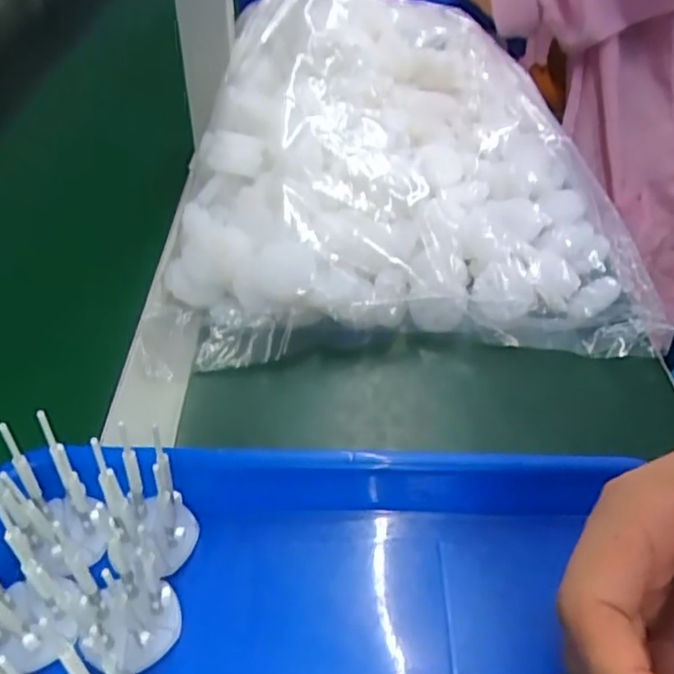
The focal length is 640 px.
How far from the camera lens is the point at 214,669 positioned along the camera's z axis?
26.5 cm

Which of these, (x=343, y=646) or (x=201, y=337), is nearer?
(x=343, y=646)

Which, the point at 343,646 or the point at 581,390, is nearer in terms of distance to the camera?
the point at 343,646

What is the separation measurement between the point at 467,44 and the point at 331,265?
0.803 feet

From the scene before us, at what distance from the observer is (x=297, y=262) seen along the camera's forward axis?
15.45 inches

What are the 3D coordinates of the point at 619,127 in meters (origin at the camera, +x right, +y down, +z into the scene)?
(0.353, -0.262, 0.786)

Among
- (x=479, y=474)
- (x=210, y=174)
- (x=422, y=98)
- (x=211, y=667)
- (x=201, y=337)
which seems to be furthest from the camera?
(x=422, y=98)

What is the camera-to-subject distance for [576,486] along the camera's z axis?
0.31 meters

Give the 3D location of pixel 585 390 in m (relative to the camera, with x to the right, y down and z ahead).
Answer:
(0.156, 0.034, 0.396)

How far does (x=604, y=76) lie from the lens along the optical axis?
0.75m

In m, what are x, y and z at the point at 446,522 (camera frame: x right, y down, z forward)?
(0.055, 0.092, 0.317)

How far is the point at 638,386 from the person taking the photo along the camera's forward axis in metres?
0.40

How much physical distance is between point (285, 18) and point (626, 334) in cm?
36.1

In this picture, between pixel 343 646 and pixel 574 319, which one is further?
pixel 574 319

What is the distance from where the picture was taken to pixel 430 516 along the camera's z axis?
317mm

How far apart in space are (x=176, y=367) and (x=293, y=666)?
0.609 ft

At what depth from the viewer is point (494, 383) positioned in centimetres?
39.0

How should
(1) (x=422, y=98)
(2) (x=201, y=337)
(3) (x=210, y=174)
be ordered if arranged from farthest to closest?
(1) (x=422, y=98), (3) (x=210, y=174), (2) (x=201, y=337)

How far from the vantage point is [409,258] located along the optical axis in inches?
16.40

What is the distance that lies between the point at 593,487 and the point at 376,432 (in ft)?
0.38

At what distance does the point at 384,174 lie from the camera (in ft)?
1.36

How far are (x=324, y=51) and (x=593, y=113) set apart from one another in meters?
0.43
